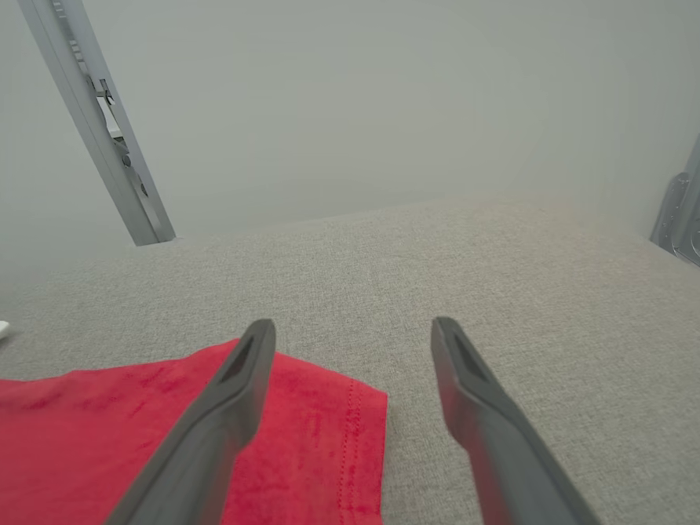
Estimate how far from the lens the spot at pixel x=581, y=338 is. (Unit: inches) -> 8.2 in
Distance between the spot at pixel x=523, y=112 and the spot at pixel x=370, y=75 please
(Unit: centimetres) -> 24.1 cm
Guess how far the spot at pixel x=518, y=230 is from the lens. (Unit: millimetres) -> 321 mm
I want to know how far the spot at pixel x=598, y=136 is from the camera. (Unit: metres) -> 0.630 m
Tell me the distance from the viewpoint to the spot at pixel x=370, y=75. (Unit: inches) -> 22.2 in
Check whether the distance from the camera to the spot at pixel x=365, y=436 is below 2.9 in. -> nope
